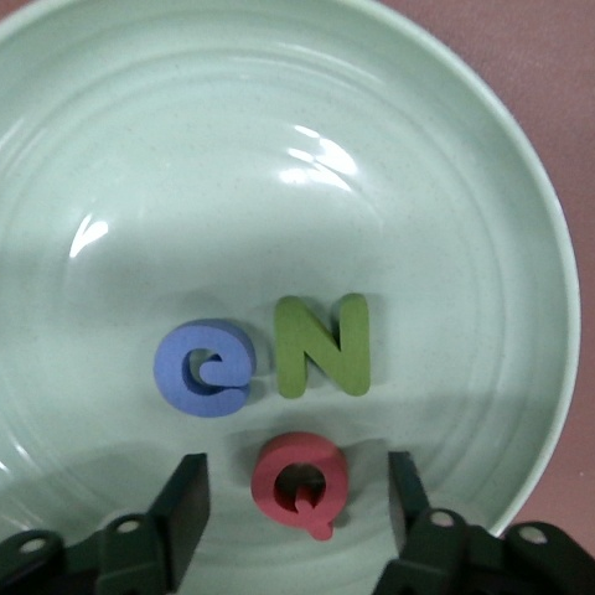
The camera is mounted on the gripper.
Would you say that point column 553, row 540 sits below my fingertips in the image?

yes

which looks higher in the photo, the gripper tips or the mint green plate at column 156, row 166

the mint green plate at column 156, row 166

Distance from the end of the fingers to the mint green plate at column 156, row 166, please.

11.0 cm

